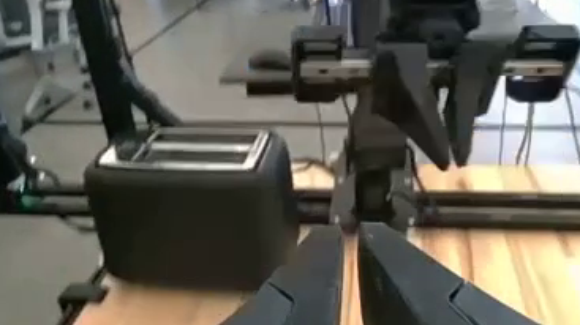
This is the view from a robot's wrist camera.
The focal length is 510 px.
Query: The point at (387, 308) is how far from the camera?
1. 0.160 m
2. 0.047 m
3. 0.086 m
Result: 3.
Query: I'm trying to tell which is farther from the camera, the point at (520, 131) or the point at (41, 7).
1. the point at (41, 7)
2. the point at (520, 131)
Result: 1.
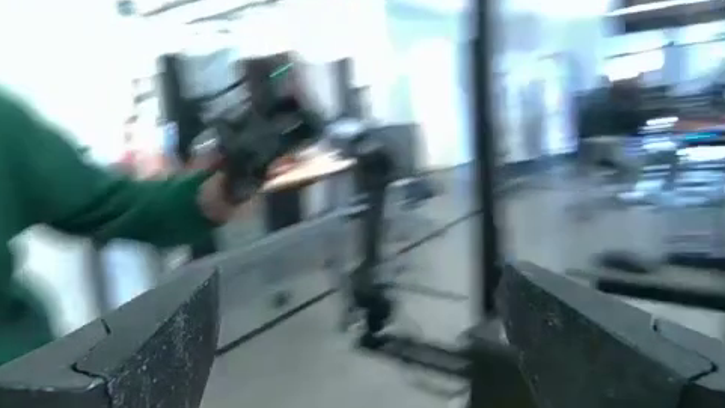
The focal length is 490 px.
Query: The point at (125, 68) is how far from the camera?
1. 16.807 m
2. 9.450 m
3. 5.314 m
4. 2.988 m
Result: 4.
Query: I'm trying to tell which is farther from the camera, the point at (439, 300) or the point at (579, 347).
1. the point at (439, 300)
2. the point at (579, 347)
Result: 1.
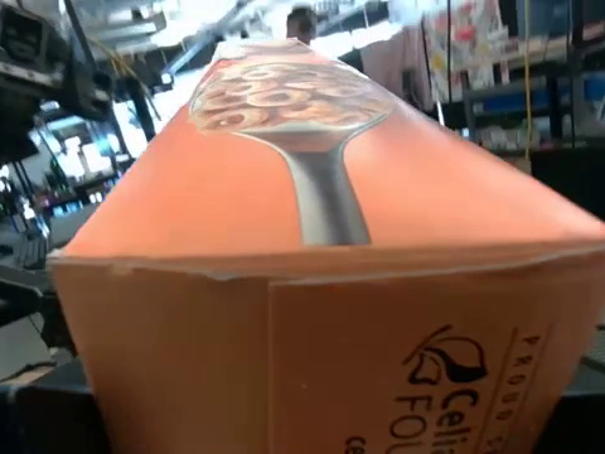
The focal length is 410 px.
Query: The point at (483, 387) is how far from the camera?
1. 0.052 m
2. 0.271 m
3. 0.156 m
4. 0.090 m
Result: 1.
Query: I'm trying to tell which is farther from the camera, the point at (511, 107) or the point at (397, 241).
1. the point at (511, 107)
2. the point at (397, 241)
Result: 1.
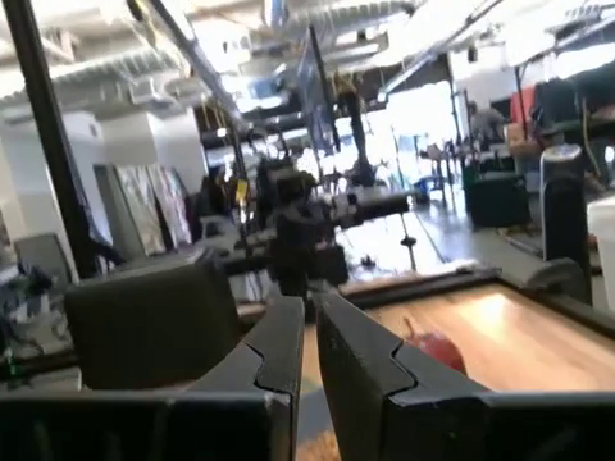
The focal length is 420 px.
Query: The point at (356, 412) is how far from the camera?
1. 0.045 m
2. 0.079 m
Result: 2.
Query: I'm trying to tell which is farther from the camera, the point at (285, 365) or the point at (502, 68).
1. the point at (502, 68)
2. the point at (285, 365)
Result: 1.
